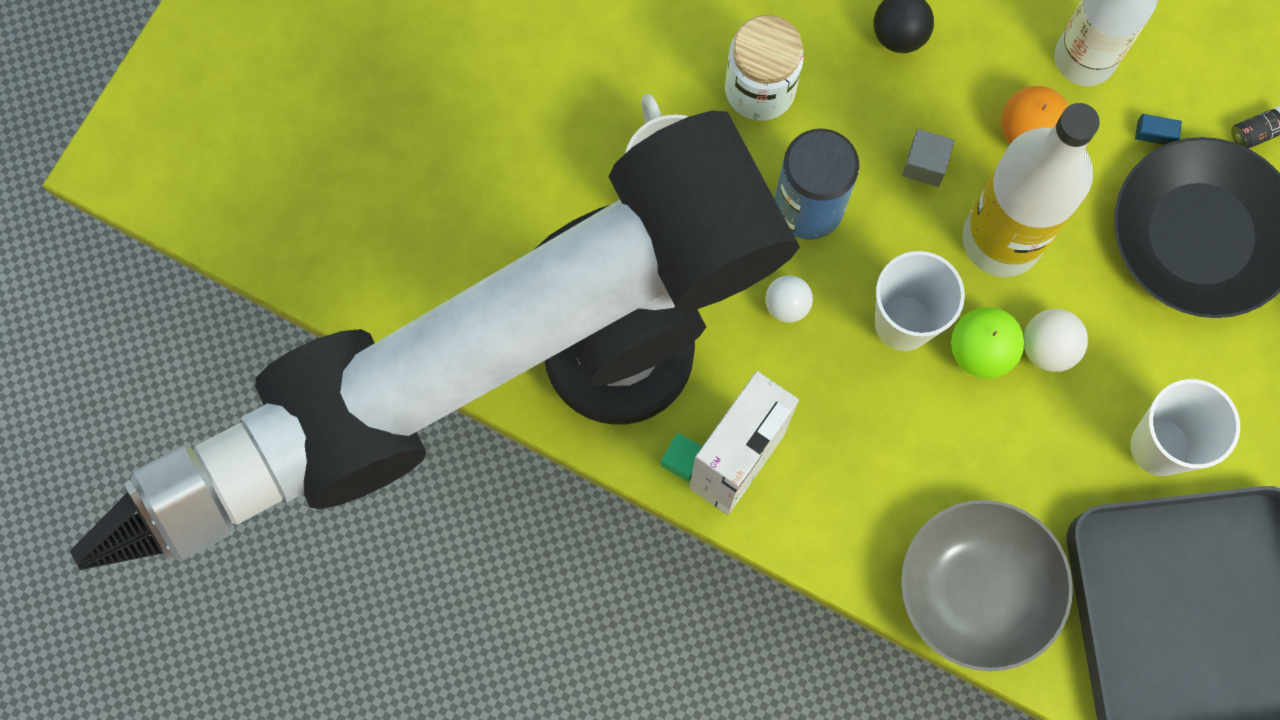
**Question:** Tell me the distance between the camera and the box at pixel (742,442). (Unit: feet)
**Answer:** 4.9 feet

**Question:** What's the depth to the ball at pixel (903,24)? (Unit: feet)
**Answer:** 5.6 feet

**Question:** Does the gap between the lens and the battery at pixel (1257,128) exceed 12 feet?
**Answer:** no

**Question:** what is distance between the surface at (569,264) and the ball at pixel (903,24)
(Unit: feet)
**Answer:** 1.6 feet

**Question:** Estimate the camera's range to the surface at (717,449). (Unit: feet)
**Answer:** 4.9 feet

